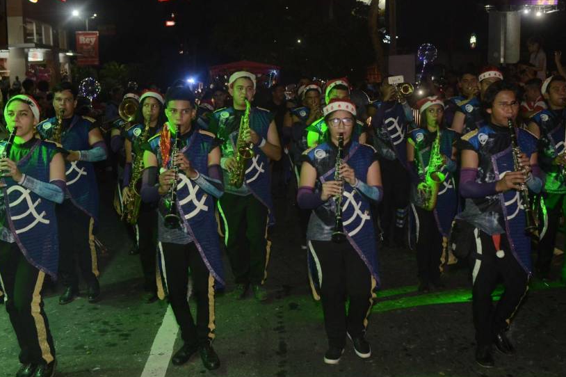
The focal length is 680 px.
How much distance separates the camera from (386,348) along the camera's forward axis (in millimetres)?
5550

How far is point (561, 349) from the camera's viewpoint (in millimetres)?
5369

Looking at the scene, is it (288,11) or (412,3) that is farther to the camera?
(288,11)

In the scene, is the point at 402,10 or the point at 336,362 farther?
the point at 402,10

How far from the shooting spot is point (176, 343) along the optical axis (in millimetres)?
5810

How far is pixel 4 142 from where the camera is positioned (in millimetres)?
5044

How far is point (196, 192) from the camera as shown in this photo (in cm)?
519

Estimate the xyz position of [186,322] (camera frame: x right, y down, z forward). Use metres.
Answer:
(-0.75, 1.05, 5.33)

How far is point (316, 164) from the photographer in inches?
197

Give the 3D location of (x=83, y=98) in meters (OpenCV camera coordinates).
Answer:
(-2.59, -1.17, 8.87)

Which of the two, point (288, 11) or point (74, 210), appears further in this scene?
point (288, 11)

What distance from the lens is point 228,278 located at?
26.3 ft

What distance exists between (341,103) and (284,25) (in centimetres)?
4726

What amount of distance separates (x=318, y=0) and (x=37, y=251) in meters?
47.0

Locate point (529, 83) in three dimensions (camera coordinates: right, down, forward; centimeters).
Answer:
(318, -135, 865)

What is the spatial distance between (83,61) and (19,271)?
1454 inches

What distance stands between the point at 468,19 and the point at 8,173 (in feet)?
149

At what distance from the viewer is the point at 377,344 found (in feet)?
18.5

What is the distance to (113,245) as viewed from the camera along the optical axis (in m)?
9.89

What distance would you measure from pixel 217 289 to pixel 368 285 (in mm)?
1237

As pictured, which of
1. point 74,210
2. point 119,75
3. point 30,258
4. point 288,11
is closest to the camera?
point 30,258

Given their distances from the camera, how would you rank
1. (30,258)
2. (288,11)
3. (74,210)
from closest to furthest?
(30,258) → (74,210) → (288,11)

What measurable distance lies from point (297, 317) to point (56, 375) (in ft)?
7.31
